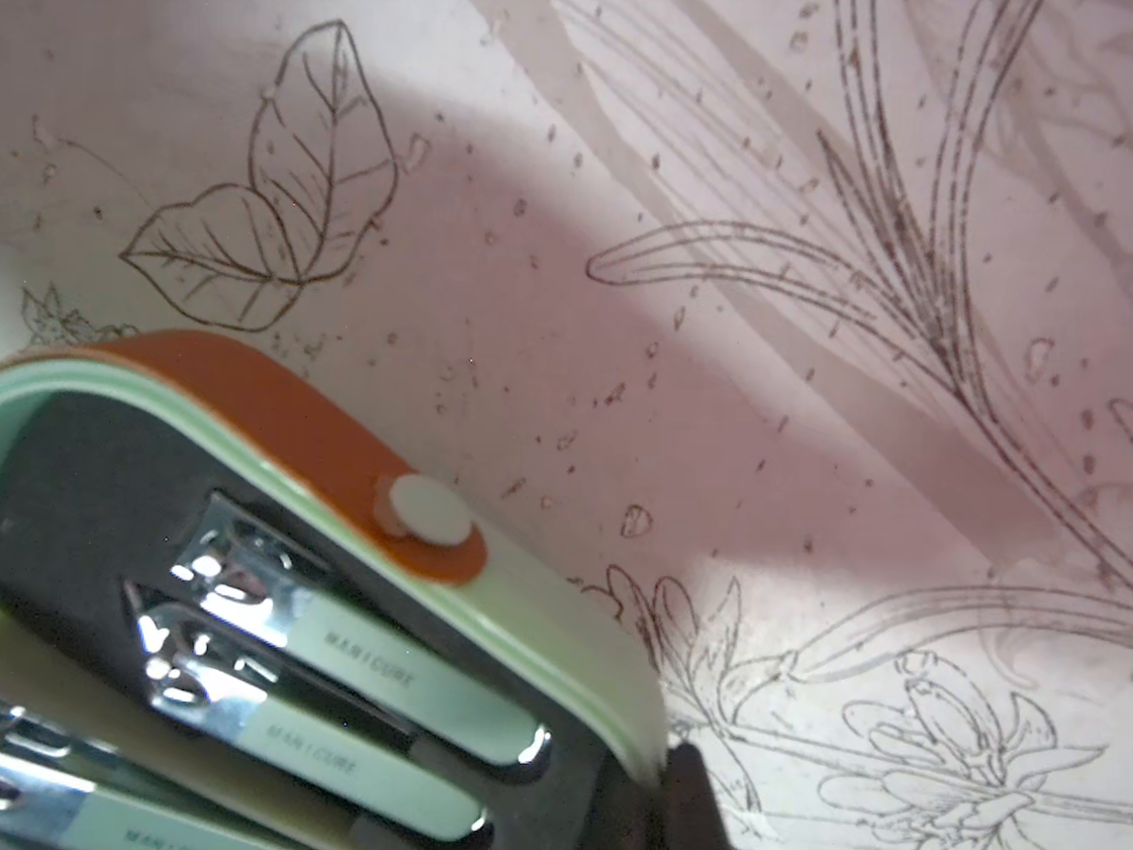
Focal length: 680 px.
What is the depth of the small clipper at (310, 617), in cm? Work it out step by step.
Real size ≈ 5.2 cm
Opposite edges: (193, 539), (530, 762)
Apparent size = √((530 - 193)² + (762 - 539)²) = 404 px
Depth = focal length · real size / apparent size = 680 · 5.2 / 404 = 8.8 cm
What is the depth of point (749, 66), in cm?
10.1
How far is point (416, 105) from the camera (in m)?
0.11
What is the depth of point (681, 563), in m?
0.12
